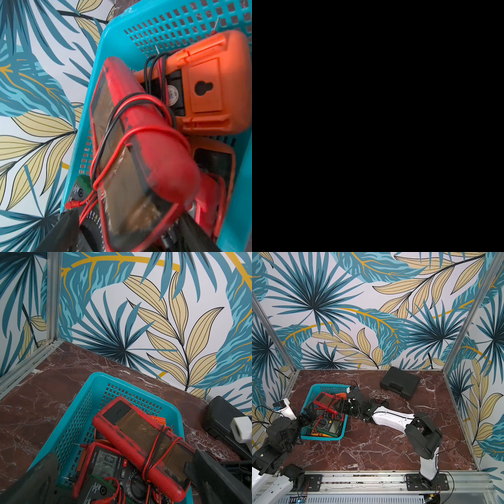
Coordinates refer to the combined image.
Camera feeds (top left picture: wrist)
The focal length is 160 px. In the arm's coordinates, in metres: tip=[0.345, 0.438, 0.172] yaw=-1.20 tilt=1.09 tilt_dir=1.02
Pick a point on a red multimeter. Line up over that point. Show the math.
Red multimeter: pixel (143, 148)
Where the gripper would land: (126, 218)
Gap right in the image ≈ 0.021 m
Gap up in the image ≈ 0.036 m
Image right, in the arm's axes = (cos(yaw), sin(yaw)) = (cos(-1.20), sin(-1.20)) = (0.362, -0.932)
Image up, in the arm's axes = (-sin(yaw), cos(yaw)) = (0.932, 0.362)
Move = gap right × image right + gap up × image up = 0.021 × (0.362, -0.932) + 0.036 × (0.932, 0.362) = (0.041, -0.007) m
New position = tip + move = (0.345, 0.438) + (0.041, -0.007) = (0.386, 0.431) m
Length of the move = √(0.041² + (-0.007)²) = 0.042 m
Lined up to begin with (within 0.02 m)? 0.042 ≥ 0.02, so no
